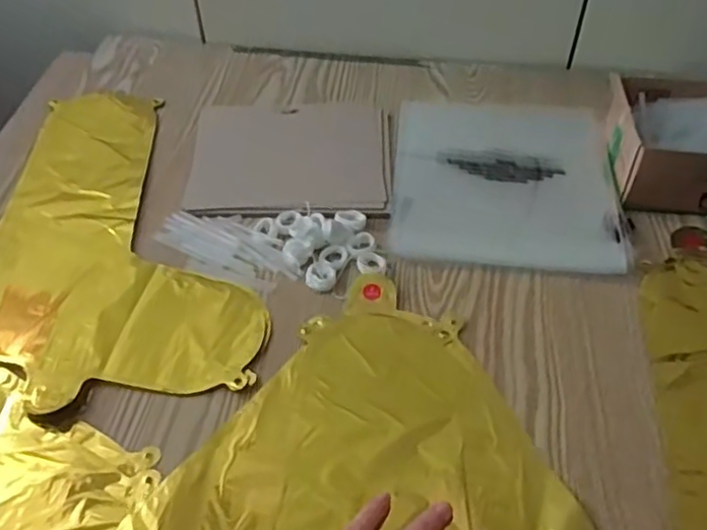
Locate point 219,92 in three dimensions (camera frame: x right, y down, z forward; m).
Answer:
(-0.158, -0.204, 0.758)

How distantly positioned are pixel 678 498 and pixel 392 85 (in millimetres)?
532

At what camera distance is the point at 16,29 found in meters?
1.155

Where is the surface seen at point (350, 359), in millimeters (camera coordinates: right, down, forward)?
(-2, 74, 496)

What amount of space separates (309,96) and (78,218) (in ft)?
0.987

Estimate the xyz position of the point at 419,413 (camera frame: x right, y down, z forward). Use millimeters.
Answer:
(47, 108, 463)

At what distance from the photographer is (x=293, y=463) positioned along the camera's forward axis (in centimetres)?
44.2

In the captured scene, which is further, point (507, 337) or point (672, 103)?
point (672, 103)

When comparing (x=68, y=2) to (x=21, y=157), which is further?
(x=68, y=2)

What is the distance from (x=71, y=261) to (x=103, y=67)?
1.113ft

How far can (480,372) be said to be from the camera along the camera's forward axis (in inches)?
19.29

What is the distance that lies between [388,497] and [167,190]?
37.6cm

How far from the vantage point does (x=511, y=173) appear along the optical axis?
631mm

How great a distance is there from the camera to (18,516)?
420 mm

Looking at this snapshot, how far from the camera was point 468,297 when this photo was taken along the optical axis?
543 mm

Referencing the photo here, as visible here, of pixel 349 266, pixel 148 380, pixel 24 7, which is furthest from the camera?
pixel 24 7

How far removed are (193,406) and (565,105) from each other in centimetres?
52.7

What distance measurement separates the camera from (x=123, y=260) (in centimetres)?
57.3

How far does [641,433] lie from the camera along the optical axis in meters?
0.458

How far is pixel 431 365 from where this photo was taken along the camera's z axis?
19.36 inches

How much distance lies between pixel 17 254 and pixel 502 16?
610mm

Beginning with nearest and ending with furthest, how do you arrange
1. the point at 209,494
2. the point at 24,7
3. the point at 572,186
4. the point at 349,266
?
the point at 209,494 → the point at 349,266 → the point at 572,186 → the point at 24,7
